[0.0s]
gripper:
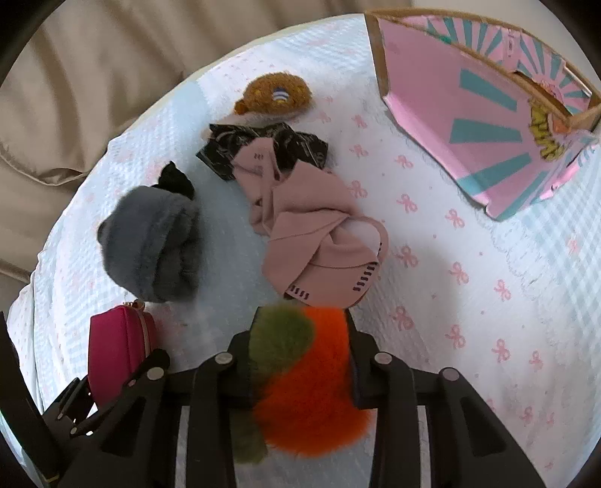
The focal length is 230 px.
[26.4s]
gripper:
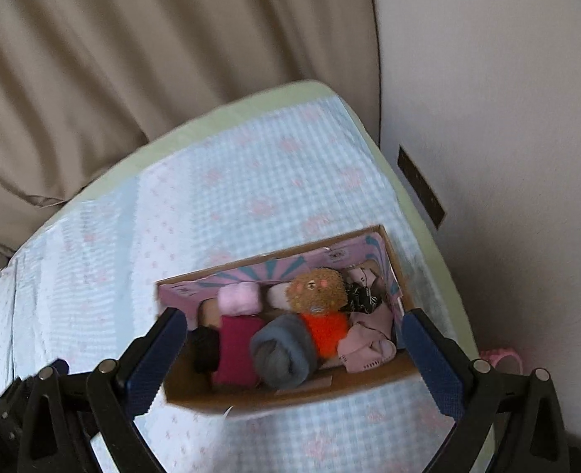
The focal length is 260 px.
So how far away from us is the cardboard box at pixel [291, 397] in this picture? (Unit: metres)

0.23 m.

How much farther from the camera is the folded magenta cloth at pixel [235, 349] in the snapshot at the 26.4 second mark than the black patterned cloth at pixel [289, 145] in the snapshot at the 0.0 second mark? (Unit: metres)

0.13 m.

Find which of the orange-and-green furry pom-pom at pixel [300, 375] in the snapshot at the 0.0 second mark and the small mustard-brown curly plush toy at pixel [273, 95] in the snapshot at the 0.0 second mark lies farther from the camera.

The small mustard-brown curly plush toy.

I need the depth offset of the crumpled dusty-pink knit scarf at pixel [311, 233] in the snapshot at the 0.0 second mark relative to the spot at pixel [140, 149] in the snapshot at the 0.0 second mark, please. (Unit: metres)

-0.15 m.

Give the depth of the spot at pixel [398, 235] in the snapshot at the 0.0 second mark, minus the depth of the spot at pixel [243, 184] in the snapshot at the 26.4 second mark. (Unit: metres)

-0.34 m.

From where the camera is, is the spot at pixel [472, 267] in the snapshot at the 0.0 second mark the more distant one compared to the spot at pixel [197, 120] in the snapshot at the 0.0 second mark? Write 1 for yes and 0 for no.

0

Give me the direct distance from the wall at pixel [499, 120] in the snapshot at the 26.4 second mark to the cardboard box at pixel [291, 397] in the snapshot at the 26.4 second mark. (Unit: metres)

0.45 m.

